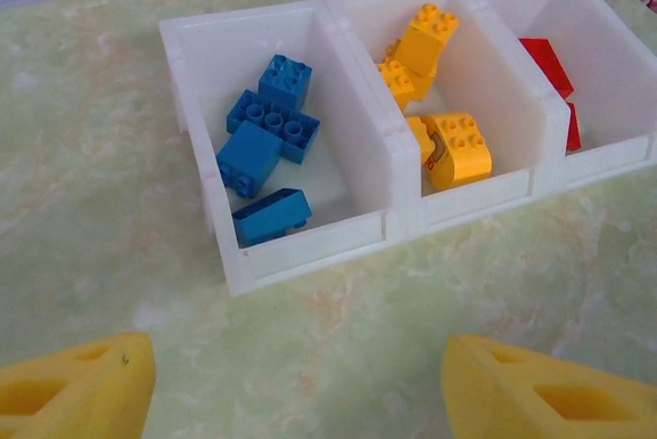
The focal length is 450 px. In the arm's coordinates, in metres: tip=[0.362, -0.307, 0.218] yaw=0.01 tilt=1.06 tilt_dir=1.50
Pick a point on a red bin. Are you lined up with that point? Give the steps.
Red bin: at (600, 160)
Where the gripper would land if it went straight down: (251, 410)
Gap right in the image ≈ 0.254 m
Gap up in the image ≈ 0.173 m
Image right, in the arm's axes = (cos(yaw), sin(yaw)) = (cos(0.01), sin(0.01)) = (1.000, 0.010)
Image up, in the arm's axes = (-sin(yaw), cos(yaw)) = (-0.010, 1.000)
Move = gap right · image right + gap up · image up = 0.254 · (1.000, 0.010) + 0.173 · (-0.010, 1.000) = (0.252, 0.176) m
New position = tip + move = (0.362, -0.307) + (0.252, 0.176) = (0.614, -0.131) m
Distance to move = √(0.252² + 0.176²) = 0.307 m
Lined up (within 0.02 m)? 0.307 ≥ 0.02, so no
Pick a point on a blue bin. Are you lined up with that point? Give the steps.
Blue bin: at (304, 257)
Where the gripper would land if it went straight down: (251, 410)
Gap right in the image ≈ 0.026 m
Gap up in the image ≈ 0.084 m
Image right, in the arm's axes = (cos(yaw), sin(yaw)) = (cos(0.01), sin(0.01)) = (1.000, 0.010)
Image up, in the arm's axes = (-sin(yaw), cos(yaw)) = (-0.010, 1.000)
Move = gap right · image right + gap up · image up = 0.026 · (1.000, 0.010) + 0.084 · (-0.010, 1.000) = (0.025, 0.084) m
New position = tip + move = (0.362, -0.307) + (0.025, 0.084) = (0.387, -0.223) m
Distance to move = √(0.025² + 0.084²) = 0.088 m
Lined up (within 0.02 m)? 0.088 ≥ 0.02, so no
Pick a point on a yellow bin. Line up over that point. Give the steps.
Yellow bin: at (475, 200)
Where the gripper would land if it went straight down: (251, 410)
Gap right in the image ≈ 0.144 m
Gap up in the image ≈ 0.131 m
Image right, in the arm's axes = (cos(yaw), sin(yaw)) = (cos(0.01), sin(0.01)) = (1.000, 0.010)
Image up, in the arm's axes = (-sin(yaw), cos(yaw)) = (-0.010, 1.000)
Move = gap right · image right + gap up · image up = 0.144 · (1.000, 0.010) + 0.131 · (-0.010, 1.000) = (0.143, 0.132) m
New position = tip + move = (0.362, -0.307) + (0.143, 0.132) = (0.505, -0.175) m
Distance to move = √(0.143² + 0.132²) = 0.195 m
Lined up before the move (within 0.02 m)? 0.195 ≥ 0.02, so no
